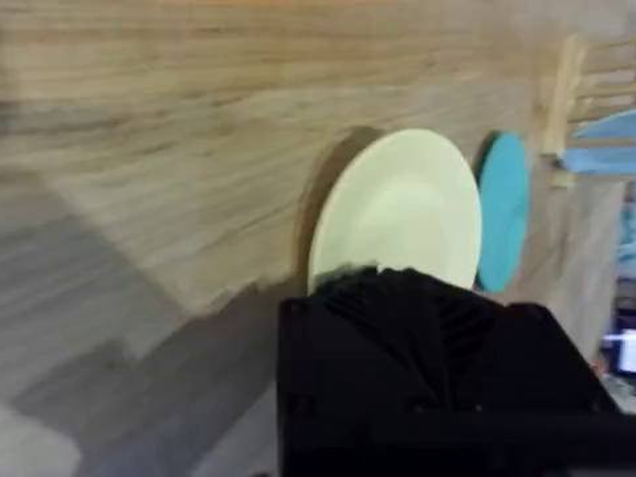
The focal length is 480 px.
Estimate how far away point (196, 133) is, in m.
0.144
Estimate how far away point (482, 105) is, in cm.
31.8
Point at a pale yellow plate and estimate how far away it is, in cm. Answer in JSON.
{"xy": [400, 216], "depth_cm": 21.2}
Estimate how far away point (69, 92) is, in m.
0.115
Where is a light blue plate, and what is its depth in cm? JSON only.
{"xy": [504, 178], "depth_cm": 34.9}
